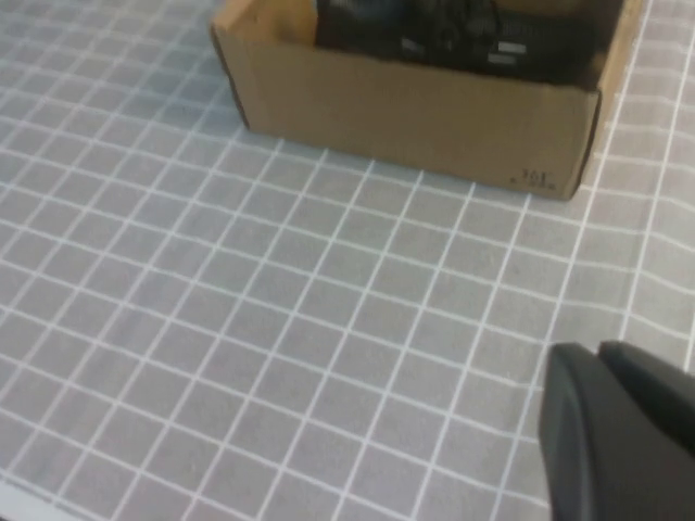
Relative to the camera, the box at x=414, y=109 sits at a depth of 523 millimetres.
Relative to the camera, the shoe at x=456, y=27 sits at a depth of 597 millimetres.
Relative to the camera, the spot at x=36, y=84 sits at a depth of 751 millimetres.
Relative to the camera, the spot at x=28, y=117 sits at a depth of 719 millimetres.
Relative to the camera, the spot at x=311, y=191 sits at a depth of 604 millimetres.
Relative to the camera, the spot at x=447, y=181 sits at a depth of 587 millimetres.
